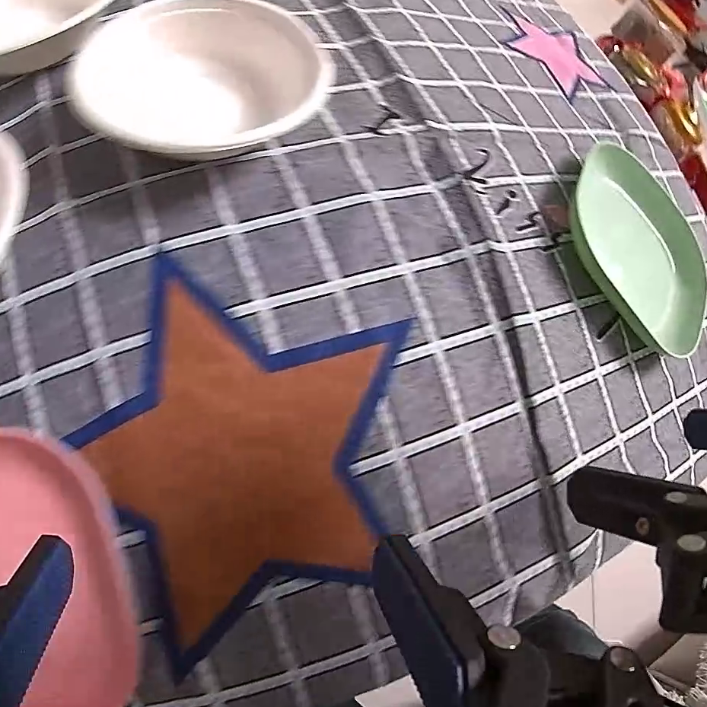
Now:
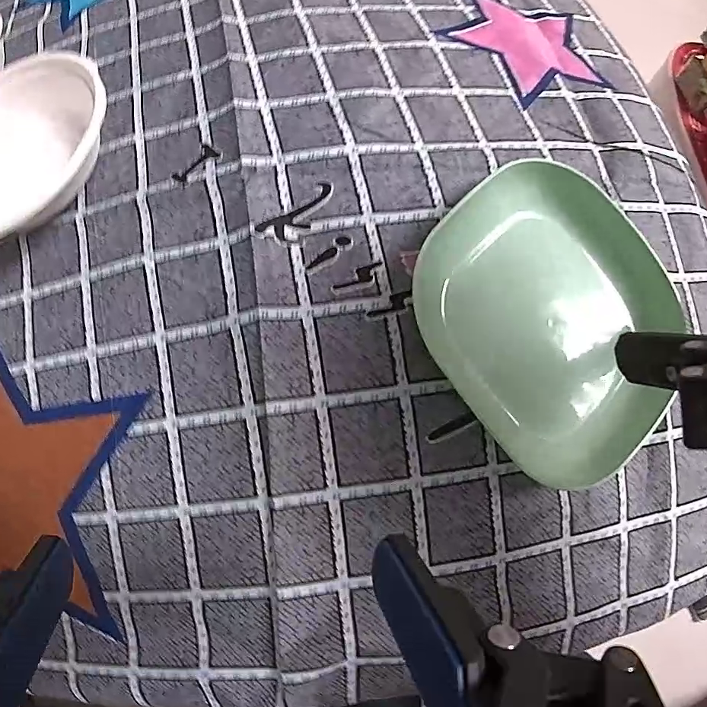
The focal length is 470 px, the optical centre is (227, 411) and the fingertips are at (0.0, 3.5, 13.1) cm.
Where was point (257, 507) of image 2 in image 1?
[518, 409]
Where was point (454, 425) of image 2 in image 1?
[606, 328]
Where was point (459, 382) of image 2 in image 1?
[612, 293]
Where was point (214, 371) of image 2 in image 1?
[461, 295]
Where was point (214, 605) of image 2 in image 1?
[503, 512]
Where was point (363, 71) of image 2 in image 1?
[469, 67]
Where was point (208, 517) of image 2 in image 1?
[485, 429]
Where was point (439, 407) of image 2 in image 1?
[596, 315]
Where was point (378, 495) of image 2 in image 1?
[582, 385]
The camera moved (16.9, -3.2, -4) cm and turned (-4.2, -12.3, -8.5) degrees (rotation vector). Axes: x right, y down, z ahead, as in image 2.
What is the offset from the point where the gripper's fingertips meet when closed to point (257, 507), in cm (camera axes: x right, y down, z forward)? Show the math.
Match in image 1: (518, 409)
Lens distortion: too large to triangulate
Depth by eye ≈ 20.7 cm
Right of the camera = (x - centre x) × depth / focal length = (257 - 227) × 20.7 / 470 = 1.3 cm
Down from the camera = (y - centre y) × depth / focal length = (507 - 411) × 20.7 / 470 = 4.2 cm
From the fingertips = (right, down, depth) - fingertips = (1.3, 4.2, 20.7) - (0.0, 3.5, 13.1) = (1.3, 0.7, 7.6) cm
Is that point where the fingertips would close? no
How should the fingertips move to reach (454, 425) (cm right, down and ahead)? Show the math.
Match in image 1: (606, 328)
Lens distortion: too large to triangulate
Depth by eye ≈ 19.2 cm
Right of the camera ≈ 10.1 cm
Down from the camera ≈ 0.6 cm
From the fingertips = (right, down, depth) - fingertips = (10.1, 0.6, 19.2) - (0.0, 3.5, 13.1) = (10.1, -2.9, 6.1) cm
Is that point where the fingertips would close? no
